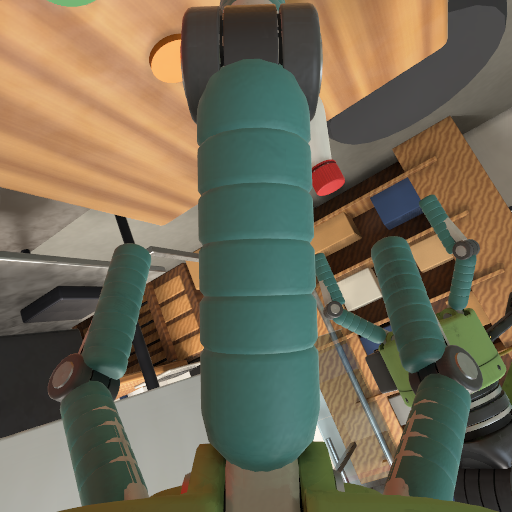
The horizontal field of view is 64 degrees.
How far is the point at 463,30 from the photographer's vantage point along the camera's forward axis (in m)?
0.863

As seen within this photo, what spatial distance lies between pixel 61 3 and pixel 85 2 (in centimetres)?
1.4

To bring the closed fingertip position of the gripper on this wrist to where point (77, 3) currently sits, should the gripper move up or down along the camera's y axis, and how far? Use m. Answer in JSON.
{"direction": "up", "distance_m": 0.137}

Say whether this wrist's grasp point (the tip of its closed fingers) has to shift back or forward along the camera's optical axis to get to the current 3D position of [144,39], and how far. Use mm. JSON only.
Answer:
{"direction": "forward", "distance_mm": 174}

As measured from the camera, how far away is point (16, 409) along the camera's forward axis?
128.8 centimetres

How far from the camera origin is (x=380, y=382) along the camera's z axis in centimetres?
36.9

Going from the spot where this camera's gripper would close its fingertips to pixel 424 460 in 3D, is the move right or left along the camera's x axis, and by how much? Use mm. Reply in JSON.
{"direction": "right", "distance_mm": 37}

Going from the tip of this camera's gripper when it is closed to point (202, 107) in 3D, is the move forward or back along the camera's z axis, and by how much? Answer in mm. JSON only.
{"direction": "back", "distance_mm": 85}

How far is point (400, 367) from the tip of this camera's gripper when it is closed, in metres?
0.245

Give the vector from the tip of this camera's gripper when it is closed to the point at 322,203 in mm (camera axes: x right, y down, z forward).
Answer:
(526, -397, 3105)

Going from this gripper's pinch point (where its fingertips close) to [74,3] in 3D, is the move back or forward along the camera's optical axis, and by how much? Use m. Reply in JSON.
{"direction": "forward", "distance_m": 0.121}

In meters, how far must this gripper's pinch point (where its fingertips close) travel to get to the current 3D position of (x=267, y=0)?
0.066

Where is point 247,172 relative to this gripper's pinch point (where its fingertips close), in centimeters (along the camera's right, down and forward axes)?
(-0.2, 1.1, -8.8)

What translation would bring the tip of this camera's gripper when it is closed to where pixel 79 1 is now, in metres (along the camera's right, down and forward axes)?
(-0.110, -0.138, 0.121)

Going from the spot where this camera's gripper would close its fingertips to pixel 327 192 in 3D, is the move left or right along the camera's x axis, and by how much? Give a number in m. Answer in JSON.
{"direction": "right", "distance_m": 0.060}

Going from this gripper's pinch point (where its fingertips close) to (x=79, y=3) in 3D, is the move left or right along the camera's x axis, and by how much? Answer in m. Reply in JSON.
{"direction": "left", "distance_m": 0.111}

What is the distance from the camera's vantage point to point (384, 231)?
3018 millimetres

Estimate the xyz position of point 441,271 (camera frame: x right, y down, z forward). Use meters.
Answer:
(1.287, 0.108, 2.833)
